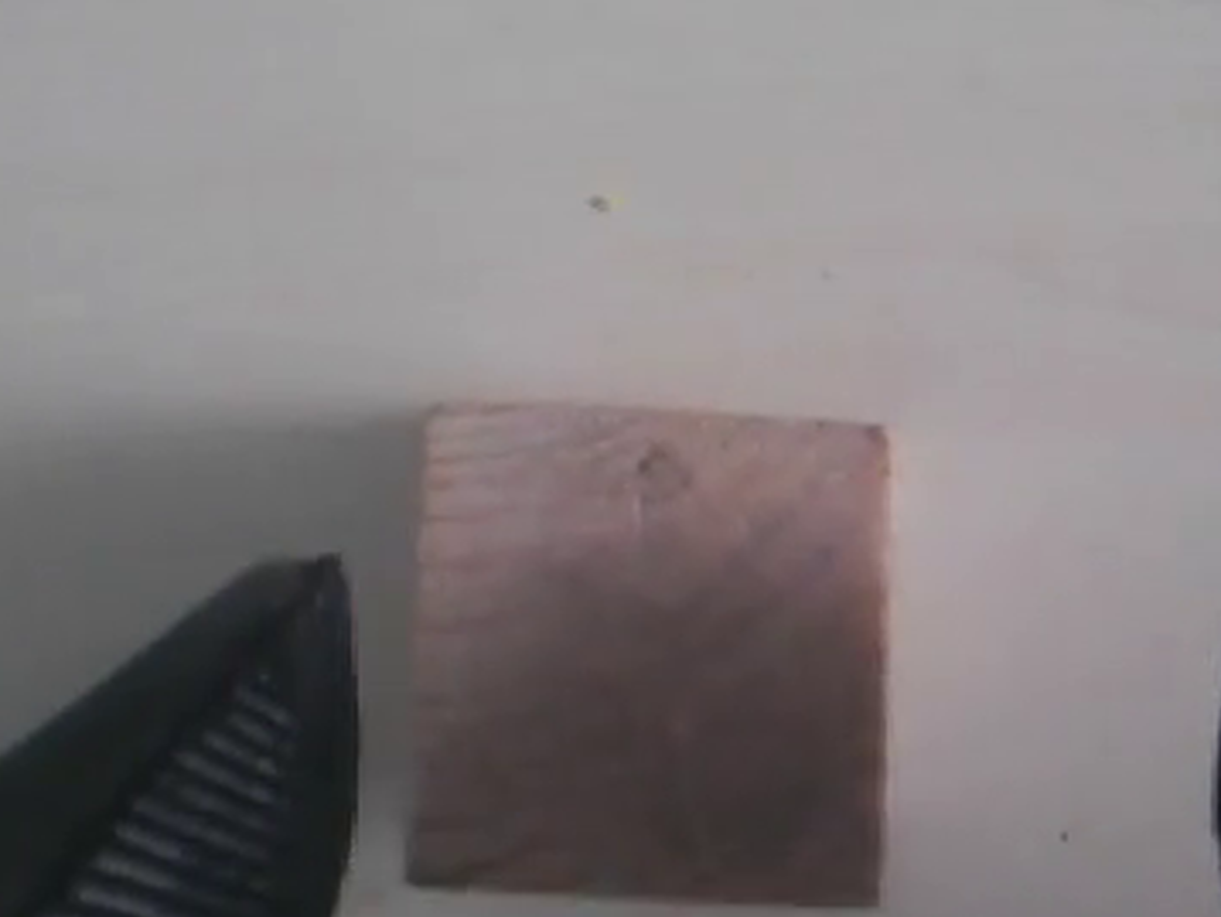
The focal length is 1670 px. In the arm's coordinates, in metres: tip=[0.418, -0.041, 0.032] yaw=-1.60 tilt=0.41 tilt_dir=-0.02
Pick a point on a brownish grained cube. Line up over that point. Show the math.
Brownish grained cube: pixel (653, 584)
Going straight down, the gripper lands at: (810, 659)
Error right in the picture: about -0.012 m
Error up in the picture: about 0.006 m
Picture right, in the arm's axes = (cos(yaw), sin(yaw)) = (cos(-1.60), sin(-1.60)) = (-0.029, -1.000)
Picture up, in the arm's axes = (-sin(yaw), cos(yaw)) = (1.000, -0.029)
Move = error right * picture right + error up * picture up = -0.012 * (-0.029, -1.000) + 0.006 * (1.000, -0.029) = (0.006, 0.012) m
Target = tip + move = (0.418, -0.041) + (0.006, 0.012) = (0.424, -0.029) m
Distance to move = sqrt(0.006^2 + 0.012^2) = 0.013 m
Lined up already (within 0.02 m)? 0.013 < 0.02, so yes
